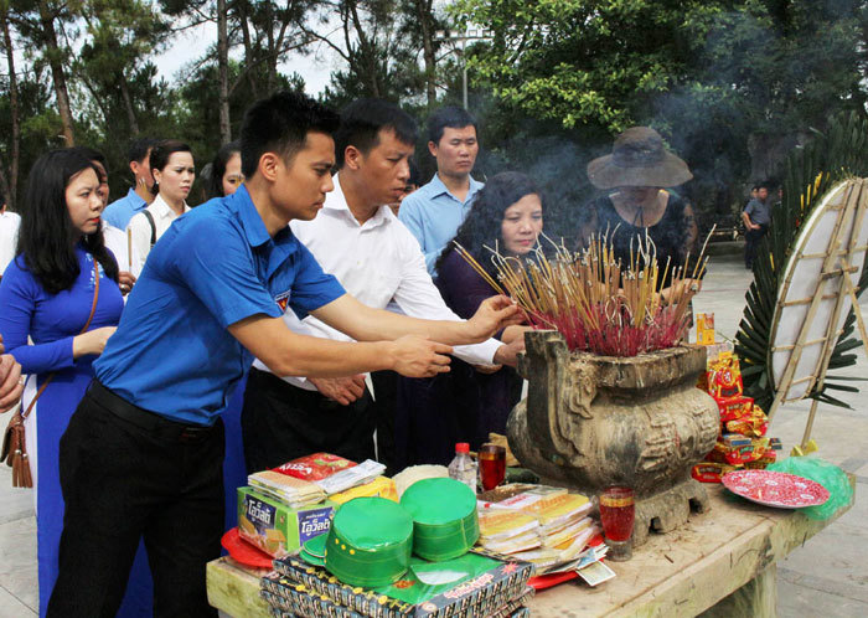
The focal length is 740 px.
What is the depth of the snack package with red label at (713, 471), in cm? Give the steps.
Opposite edges: (695, 464), (740, 468)
Physical span ≈ 12.5 cm
Span in the image = √((740 - 695)² + (468 - 464)²) = 45 px
Distance = focal length · physical span / span in the image = 740 · 12.5 / 45 = 205.6 cm
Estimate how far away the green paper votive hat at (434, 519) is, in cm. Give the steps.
Opposite edges: (441, 477), (440, 561)
Physical span ≈ 15.8 cm
Span in the image = √((441 - 440)² + (561 - 477)²) = 84 px
Distance = focal length · physical span / span in the image = 740 · 15.8 / 84 = 139.2 cm
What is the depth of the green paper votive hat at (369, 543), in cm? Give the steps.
Opposite edges: (369, 497), (369, 589)
Physical span ≈ 16.0 cm
Span in the image = 589 - 497 = 92 px
Distance = focal length · physical span / span in the image = 740 · 16.0 / 92 = 128.7 cm
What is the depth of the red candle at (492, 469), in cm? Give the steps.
Opposite edges: (489, 443), (489, 490)
Physical span ≈ 12.3 cm
Span in the image = 490 - 443 = 47 px
Distance = focal length · physical span / span in the image = 740 · 12.3 / 47 = 193.7 cm
